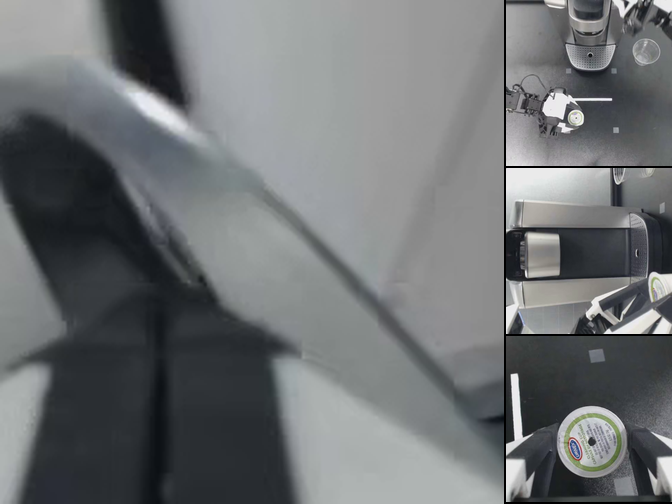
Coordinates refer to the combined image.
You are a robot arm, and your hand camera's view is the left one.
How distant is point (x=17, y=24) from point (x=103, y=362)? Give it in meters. 0.692 m
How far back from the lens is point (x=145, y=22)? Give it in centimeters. Looks like 75.8 cm.
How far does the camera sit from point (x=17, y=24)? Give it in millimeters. Looks like 767 mm.
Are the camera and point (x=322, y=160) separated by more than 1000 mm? no
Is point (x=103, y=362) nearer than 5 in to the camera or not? yes
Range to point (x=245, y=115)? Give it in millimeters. Approximately 704 mm.
